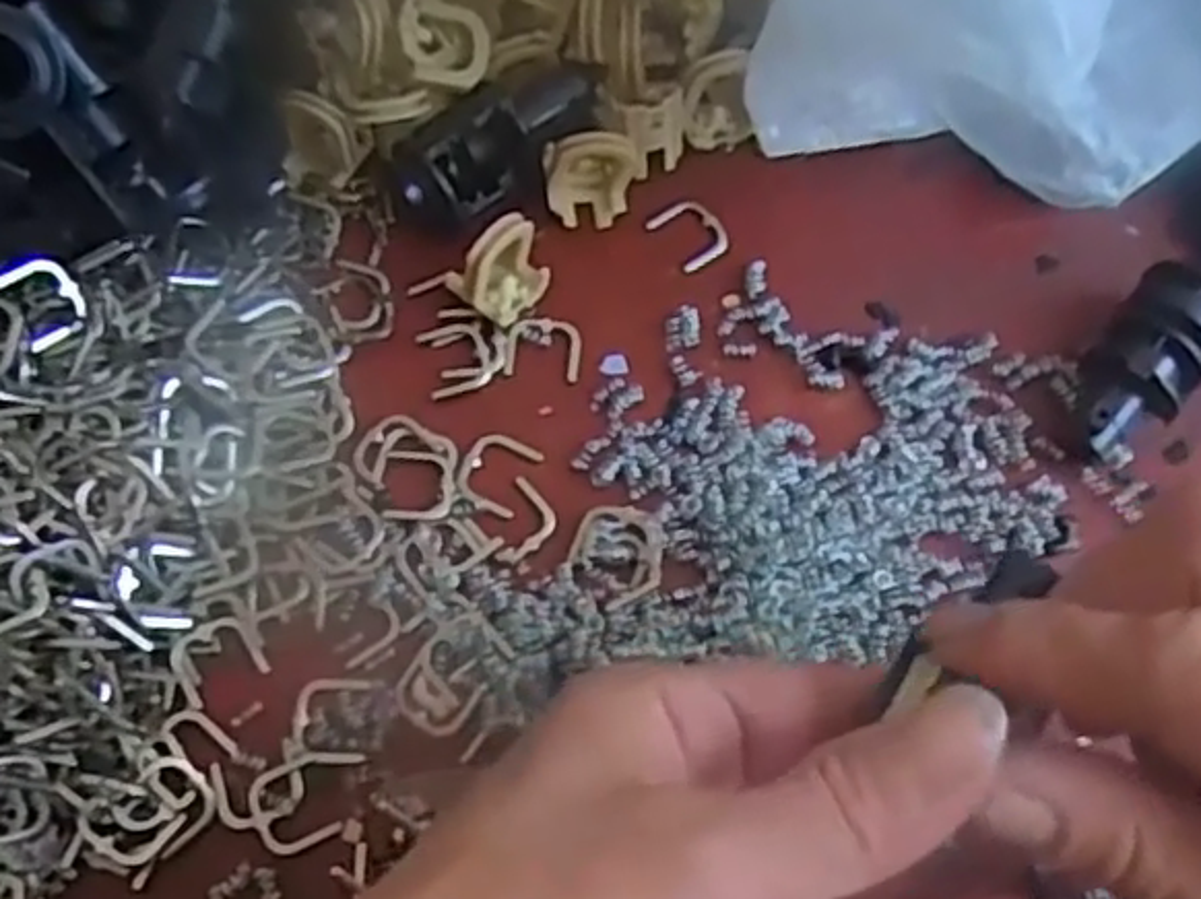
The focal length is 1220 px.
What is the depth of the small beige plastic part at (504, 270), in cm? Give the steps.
Opposite edges: (533, 222), (467, 304)
True size ≈ 2.6 cm
Size in pixels = sqrt((533 - 467)^2 + (304 - 222)^2) = 105 px
Depth = focal length * true size / size in pixels = 1220 * 2.6 / 105 = 30.2 cm
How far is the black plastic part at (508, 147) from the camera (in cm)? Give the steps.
Opposite edges: (402, 206), (600, 72)
True size ≈ 6.2 cm
Size in pixels = sqrt((600 - 402)^2 + (206 - 72)^2) = 239 px
Depth = focal length * true size / size in pixels = 1220 * 6.2 / 239 = 31.6 cm
